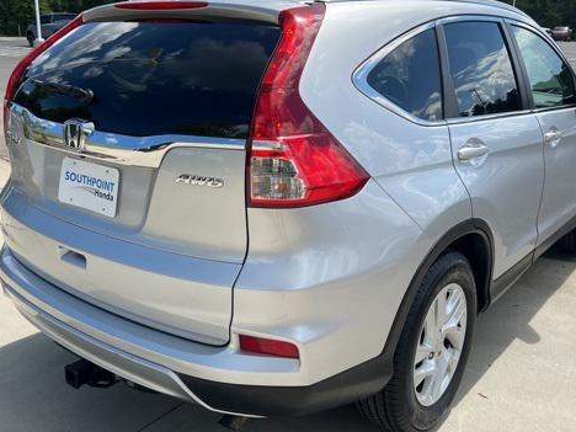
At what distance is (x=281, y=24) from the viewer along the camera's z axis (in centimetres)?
211

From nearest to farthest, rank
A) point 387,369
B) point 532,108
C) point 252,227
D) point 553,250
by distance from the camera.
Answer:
point 252,227 < point 387,369 < point 532,108 < point 553,250

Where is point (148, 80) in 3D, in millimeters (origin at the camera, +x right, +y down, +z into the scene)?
(-491, -476, 2246)

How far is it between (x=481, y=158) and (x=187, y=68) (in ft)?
4.40

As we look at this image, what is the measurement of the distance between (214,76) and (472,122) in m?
1.23

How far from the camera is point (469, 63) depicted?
2944 mm

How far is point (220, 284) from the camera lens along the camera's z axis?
6.62ft

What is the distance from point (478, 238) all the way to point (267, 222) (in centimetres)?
124

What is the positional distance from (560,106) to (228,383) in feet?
8.98

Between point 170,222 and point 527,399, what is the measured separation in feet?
6.36

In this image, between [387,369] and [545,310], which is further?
[545,310]

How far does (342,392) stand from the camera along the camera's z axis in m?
2.21

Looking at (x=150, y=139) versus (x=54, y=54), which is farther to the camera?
(x=54, y=54)

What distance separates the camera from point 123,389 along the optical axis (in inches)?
123

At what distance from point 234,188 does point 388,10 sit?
1002 mm

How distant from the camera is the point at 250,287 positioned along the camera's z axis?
6.51ft

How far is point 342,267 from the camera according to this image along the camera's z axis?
6.78ft

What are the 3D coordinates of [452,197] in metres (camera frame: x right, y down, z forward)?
(0.64, -0.07, 2.51)

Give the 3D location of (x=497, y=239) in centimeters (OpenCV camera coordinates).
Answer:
(97, 11, 301)

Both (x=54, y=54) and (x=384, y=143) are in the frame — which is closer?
(x=384, y=143)

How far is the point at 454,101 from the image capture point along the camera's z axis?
273 centimetres

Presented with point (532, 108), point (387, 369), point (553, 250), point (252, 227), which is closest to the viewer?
point (252, 227)

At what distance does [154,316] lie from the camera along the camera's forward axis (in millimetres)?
2187
